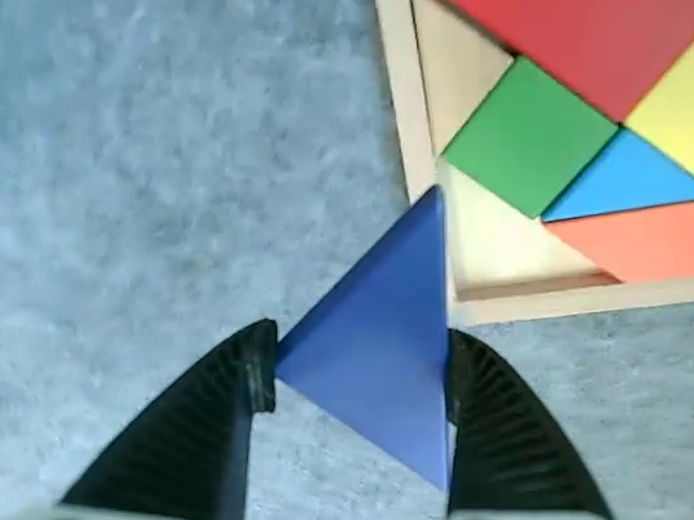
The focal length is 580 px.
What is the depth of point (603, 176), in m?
0.168
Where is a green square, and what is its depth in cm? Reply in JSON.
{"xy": [529, 140], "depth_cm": 16.6}
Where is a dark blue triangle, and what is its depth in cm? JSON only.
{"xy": [379, 351], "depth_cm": 11.4}
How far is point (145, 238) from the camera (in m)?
0.201
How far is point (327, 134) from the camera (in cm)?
18.1
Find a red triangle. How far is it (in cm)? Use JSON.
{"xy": [592, 1], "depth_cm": 15.1}
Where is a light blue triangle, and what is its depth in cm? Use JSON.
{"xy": [632, 177], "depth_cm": 16.8}
